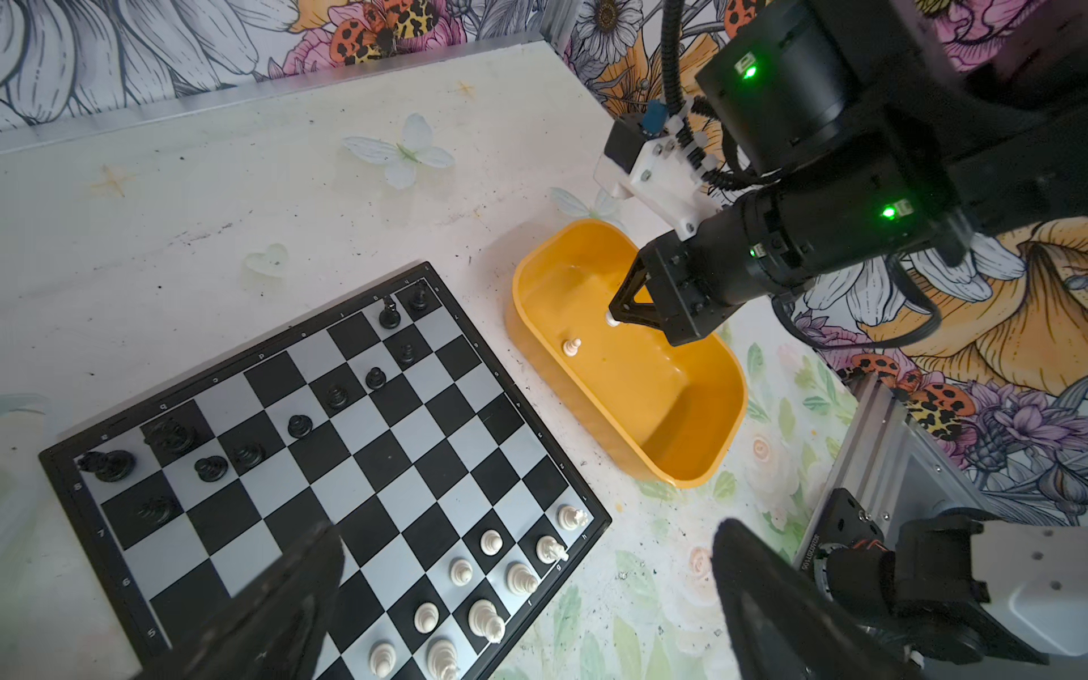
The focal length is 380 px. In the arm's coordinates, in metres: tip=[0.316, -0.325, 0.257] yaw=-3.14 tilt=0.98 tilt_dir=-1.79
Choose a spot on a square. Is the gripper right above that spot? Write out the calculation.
Square: at (273, 378)
Spot straight below the gripper: (432, 545)
Error right in the image ≈ -0.131 m
Error up in the image ≈ 0.107 m
Image right, in the arm's axes = (cos(yaw), sin(yaw)) = (cos(-3.14), sin(-3.14)) = (-1.000, -0.002)
Image up, in the arm's axes = (-sin(yaw), cos(yaw)) = (0.002, -1.000)
Move = error right × image right + error up × image up = -0.131 × (-1.000, -0.002) + 0.107 × (0.002, -1.000) = (0.131, -0.107) m
Target = tip + move = (0.316, -0.325) + (0.131, -0.107) = (0.447, -0.432) m
Distance to move = √(0.131² + (-0.107)²) = 0.169 m
Lined up (within 0.02 m)? 0.169 ≥ 0.02, so no
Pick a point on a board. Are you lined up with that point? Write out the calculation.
Board: at (425, 461)
Spot straight below the gripper: (432, 545)
Error right in the image ≈ -0.012 m
Error up in the image ≈ 0.055 m
Image right, in the arm's axes = (cos(yaw), sin(yaw)) = (cos(-3.14), sin(-3.14)) = (-1.000, -0.002)
Image up, in the arm's axes = (-sin(yaw), cos(yaw)) = (0.002, -1.000)
Move = error right × image right + error up × image up = -0.012 × (-1.000, -0.002) + 0.055 × (0.002, -1.000) = (0.012, -0.055) m
Target = tip + move = (0.316, -0.325) + (0.012, -0.055) = (0.328, -0.380) m
Distance to move = √(0.012² + (-0.055)²) = 0.056 m
Lined up (within 0.02 m)? 0.056 ≥ 0.02, so no
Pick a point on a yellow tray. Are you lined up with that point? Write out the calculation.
Yellow tray: at (659, 400)
Spot straight below the gripper: (432, 545)
Error right in the image ≈ 0.233 m
Error up in the image ≈ 0.130 m
Image right, in the arm's axes = (cos(yaw), sin(yaw)) = (cos(-3.14), sin(-3.14)) = (-1.000, -0.002)
Image up, in the arm's axes = (-sin(yaw), cos(yaw)) = (0.002, -1.000)
Move = error right × image right + error up × image up = 0.233 × (-1.000, -0.002) + 0.130 × (0.002, -1.000) = (-0.233, -0.130) m
Target = tip + move = (0.316, -0.325) + (-0.233, -0.130) = (0.083, -0.455) m
Distance to move = √((-0.233)² + (-0.130)²) = 0.267 m
Lined up (within 0.02 m)? 0.267 ≥ 0.02, so no
